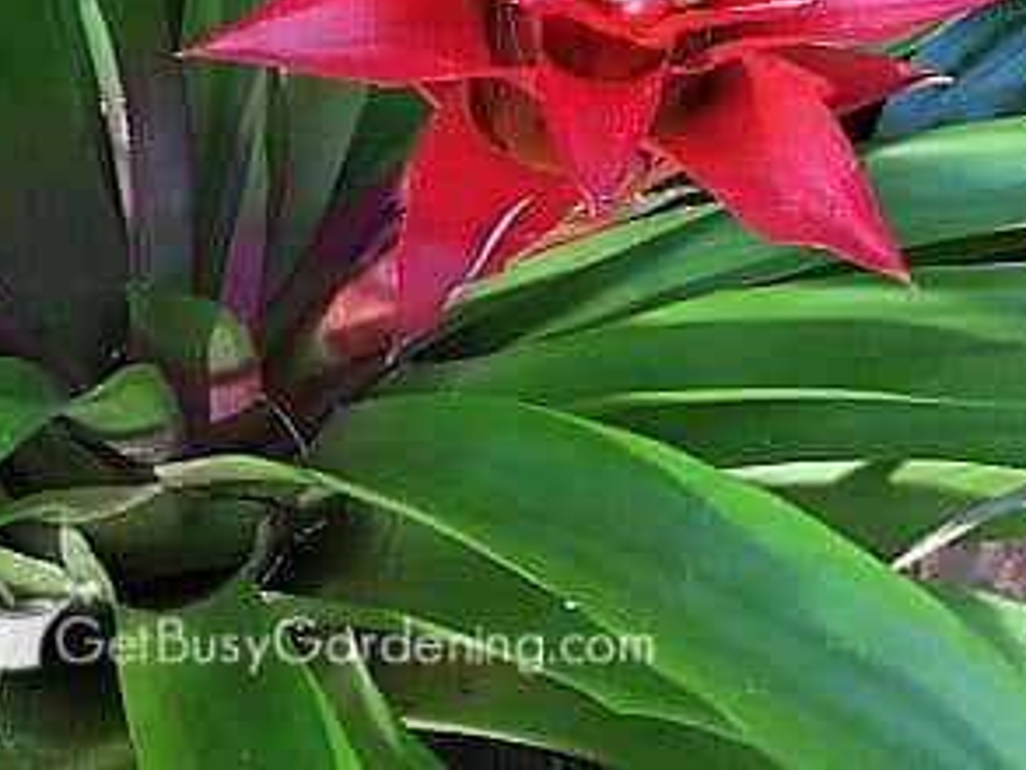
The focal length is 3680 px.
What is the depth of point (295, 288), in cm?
78.9
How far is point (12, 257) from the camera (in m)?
0.766
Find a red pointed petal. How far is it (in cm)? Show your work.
Location: (369, 26)
Opposite edges: (190, 50), (488, 12)
Size in the image = √((488 − 190)² + (50 − 12)²) = 300 px
True size ≈ 5.1 cm
Distance = focal length × true size ÷ size in the image = 3680 × 5.1 ÷ 300 = 62.6 cm
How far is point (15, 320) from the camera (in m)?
0.767
